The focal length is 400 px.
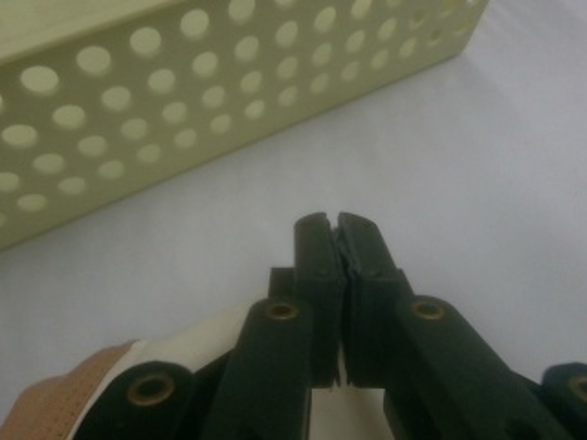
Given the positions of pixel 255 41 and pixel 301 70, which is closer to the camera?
pixel 255 41

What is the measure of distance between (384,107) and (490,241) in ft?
0.25

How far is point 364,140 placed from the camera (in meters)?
0.18

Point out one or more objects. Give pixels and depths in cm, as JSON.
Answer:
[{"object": "yellow perforated basket", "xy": [94, 101], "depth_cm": 12.1}]

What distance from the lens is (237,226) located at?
0.16 m

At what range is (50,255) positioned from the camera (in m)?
0.16

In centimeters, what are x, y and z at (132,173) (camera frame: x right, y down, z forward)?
(-6.3, -1.8, 15.8)

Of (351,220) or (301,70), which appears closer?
(351,220)

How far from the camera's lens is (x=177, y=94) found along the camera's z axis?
0.441ft

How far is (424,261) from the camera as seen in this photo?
155 millimetres

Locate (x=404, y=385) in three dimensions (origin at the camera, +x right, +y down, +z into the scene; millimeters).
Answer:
(19, 28, 68)

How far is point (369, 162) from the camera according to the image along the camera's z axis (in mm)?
175

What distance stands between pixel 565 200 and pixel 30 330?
0.714ft

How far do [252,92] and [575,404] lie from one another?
134 mm

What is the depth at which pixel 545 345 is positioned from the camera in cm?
14.1

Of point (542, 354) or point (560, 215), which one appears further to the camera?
point (560, 215)

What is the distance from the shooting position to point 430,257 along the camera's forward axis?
0.512 ft

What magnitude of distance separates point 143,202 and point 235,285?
0.180 ft
